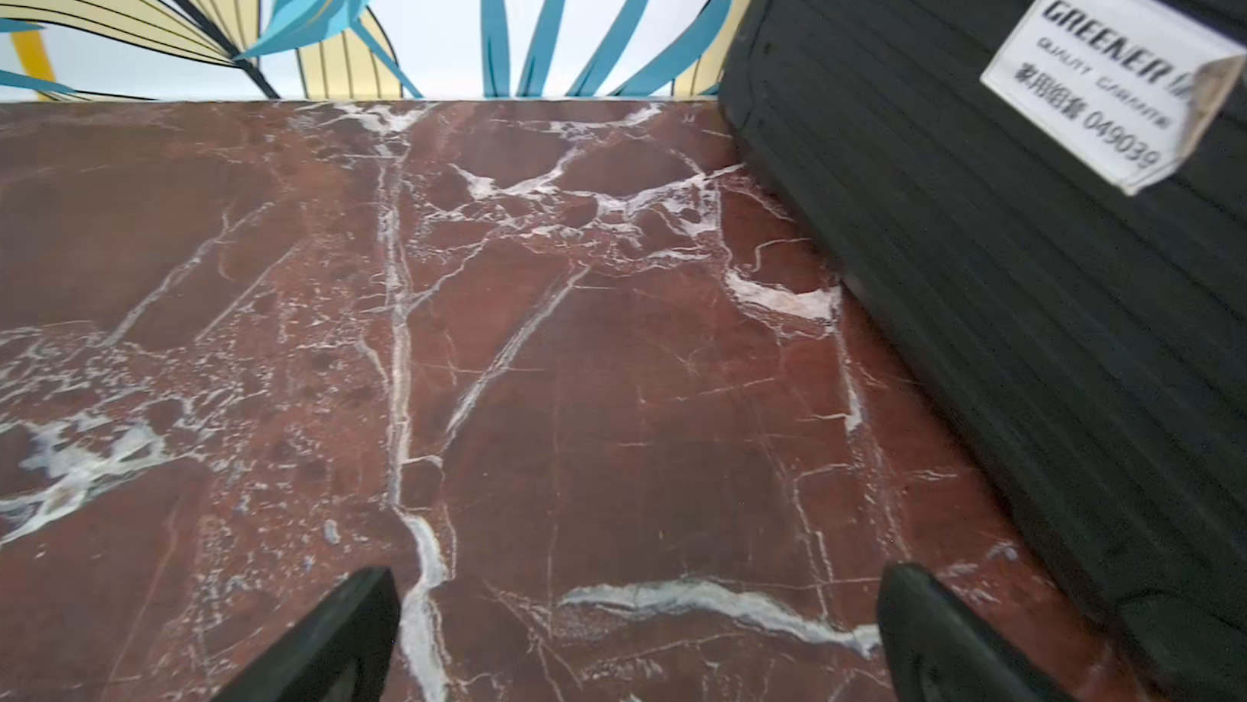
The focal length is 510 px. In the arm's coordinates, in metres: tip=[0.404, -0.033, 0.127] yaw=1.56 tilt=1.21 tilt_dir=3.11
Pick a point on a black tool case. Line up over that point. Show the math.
Black tool case: at (1062, 290)
Spot straight below the gripper: (621, 689)
Gap right in the picture ≈ 0.147 m
Gap up in the picture ≈ 0.096 m
Picture right, in the arm's axes = (cos(yaw), sin(yaw)) = (cos(1.56), sin(1.56)) = (0.011, 1.000)
Picture up, in the arm's axes = (-sin(yaw), cos(yaw)) = (-1.000, 0.011)
Move = gap right × picture right + gap up × picture up = 0.147 × (0.011, 1.000) + 0.096 × (-1.000, 0.011) = (-0.094, 0.148) m
Target = tip + move = (0.404, -0.033) + (-0.094, 0.148) = (0.310, 0.115) m
Length of the move = √((-0.094)² + 0.148²) = 0.175 m
Lined up before the move (within 0.02 m)? 0.175 ≥ 0.02, so no
